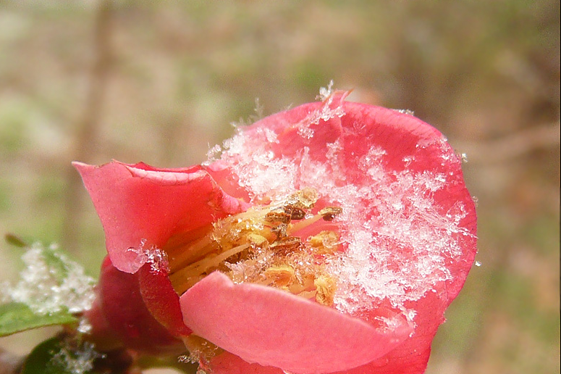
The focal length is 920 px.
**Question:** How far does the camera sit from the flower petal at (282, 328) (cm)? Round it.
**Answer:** 8 cm.

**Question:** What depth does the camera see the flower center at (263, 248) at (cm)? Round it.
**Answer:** 9 cm.

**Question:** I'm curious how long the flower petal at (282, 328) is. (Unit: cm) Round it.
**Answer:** 2 cm.

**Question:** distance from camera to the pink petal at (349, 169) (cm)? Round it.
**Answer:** 9 cm.

